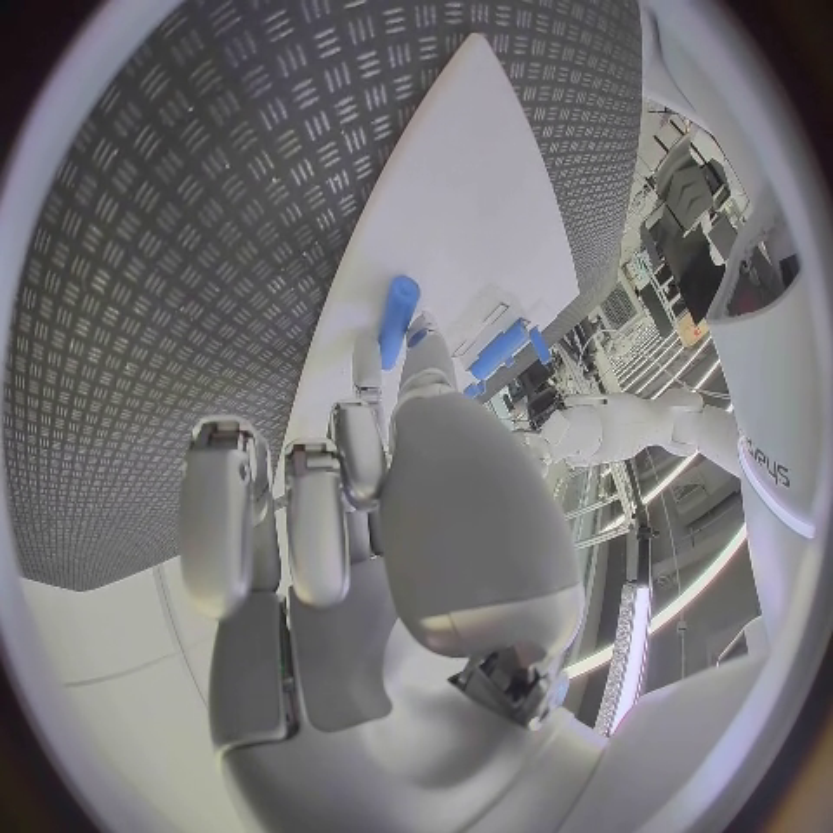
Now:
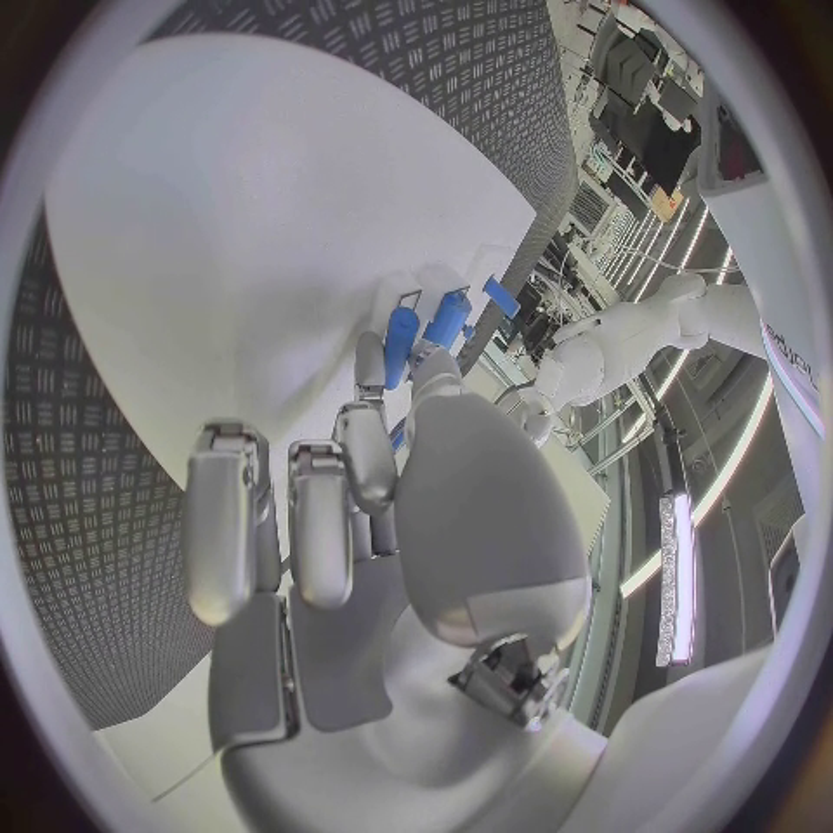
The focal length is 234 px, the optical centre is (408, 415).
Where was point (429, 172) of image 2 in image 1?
[540, 235]
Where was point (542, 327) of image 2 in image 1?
[548, 400]
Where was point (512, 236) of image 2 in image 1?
[558, 302]
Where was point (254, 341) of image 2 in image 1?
[429, 269]
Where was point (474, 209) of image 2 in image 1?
[548, 269]
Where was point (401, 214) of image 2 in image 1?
[518, 251]
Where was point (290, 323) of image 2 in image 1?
[446, 275]
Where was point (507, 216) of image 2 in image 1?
[562, 284]
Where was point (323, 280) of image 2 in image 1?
[473, 262]
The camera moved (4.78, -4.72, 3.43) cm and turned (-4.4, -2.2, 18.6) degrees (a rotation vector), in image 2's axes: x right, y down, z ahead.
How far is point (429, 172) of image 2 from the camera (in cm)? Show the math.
Same point in image 1: (540, 235)
Lens distortion: too large to triangulate
Estimated depth ≈ 8.1 cm
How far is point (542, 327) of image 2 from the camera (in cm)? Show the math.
Same point in image 1: (548, 400)
Lens distortion: too large to triangulate
Estimated depth ≈ 150.7 cm
